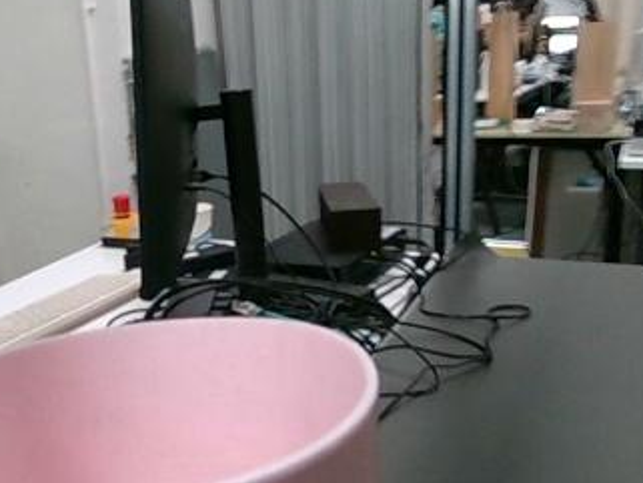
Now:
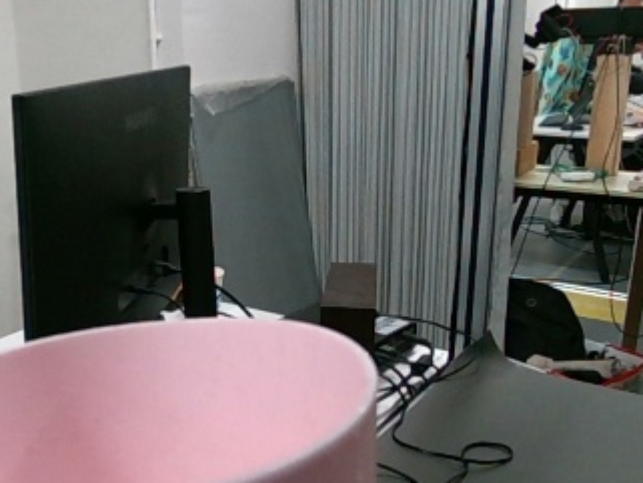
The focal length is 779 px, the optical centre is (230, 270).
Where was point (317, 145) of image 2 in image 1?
hidden
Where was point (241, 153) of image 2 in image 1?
hidden
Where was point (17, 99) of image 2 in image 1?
out of view
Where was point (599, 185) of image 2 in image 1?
[503, 129]
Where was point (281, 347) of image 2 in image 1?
moved
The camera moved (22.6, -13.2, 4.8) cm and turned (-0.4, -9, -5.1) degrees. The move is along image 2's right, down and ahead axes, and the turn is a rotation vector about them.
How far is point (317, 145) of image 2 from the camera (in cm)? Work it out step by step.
Match in image 1: hidden, so can't triangulate
Estimated depth ≈ 262.8 cm
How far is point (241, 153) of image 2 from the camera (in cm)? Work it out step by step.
Match in image 1: hidden, so can't triangulate
Estimated depth ≈ 238.6 cm
